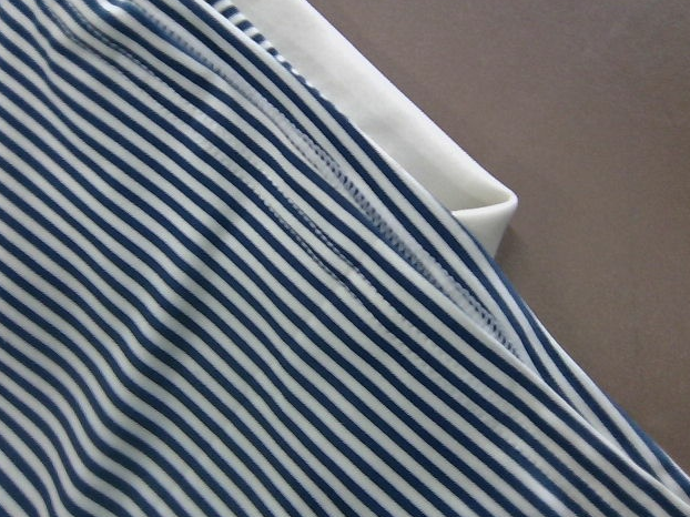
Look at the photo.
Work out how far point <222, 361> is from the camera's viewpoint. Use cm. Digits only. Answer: 16.1
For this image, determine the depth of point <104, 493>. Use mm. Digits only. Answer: 156
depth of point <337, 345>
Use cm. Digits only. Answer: 15.7
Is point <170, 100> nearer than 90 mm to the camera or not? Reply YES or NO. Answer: NO.
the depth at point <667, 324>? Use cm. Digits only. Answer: 16.1
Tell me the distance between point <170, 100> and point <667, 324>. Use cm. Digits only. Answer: 17.4
